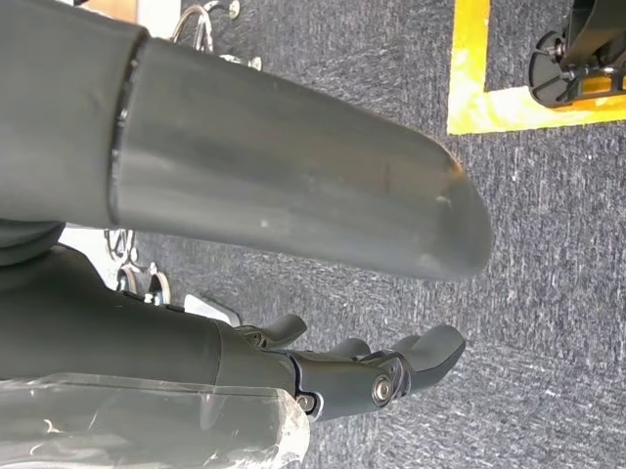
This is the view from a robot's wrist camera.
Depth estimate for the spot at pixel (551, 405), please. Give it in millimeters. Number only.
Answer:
570
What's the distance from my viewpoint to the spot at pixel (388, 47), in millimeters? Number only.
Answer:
794
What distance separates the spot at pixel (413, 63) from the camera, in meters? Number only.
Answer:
0.750
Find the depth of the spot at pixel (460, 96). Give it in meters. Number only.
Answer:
0.680
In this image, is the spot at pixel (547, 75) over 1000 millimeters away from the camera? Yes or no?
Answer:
No
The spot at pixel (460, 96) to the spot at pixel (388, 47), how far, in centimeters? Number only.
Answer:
19.7
